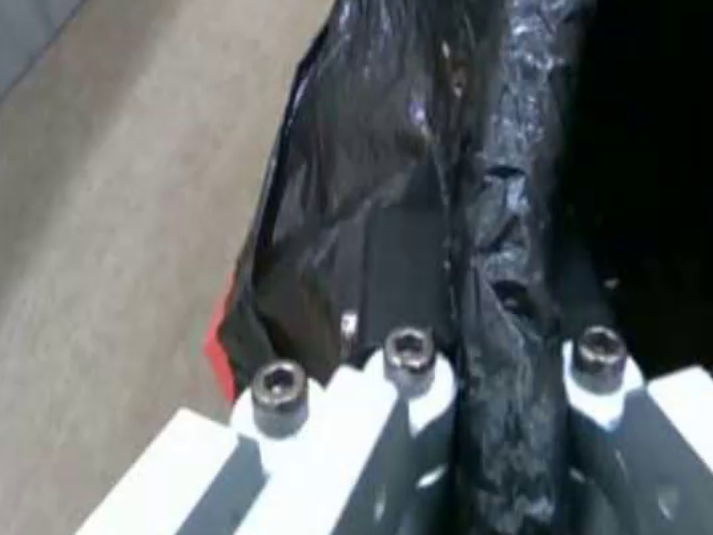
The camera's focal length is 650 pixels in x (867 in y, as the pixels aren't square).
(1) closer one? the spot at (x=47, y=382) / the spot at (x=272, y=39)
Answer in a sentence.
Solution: The spot at (x=47, y=382) is in front.
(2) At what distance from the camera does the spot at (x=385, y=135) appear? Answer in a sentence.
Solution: I'd estimate 0.13 metres.
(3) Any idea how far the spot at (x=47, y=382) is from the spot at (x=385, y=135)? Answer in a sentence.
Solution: I'd say 0.43 metres.
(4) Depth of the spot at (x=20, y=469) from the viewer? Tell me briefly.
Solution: Looks like 0.47 metres.
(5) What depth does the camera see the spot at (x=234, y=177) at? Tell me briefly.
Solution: 0.55 metres.
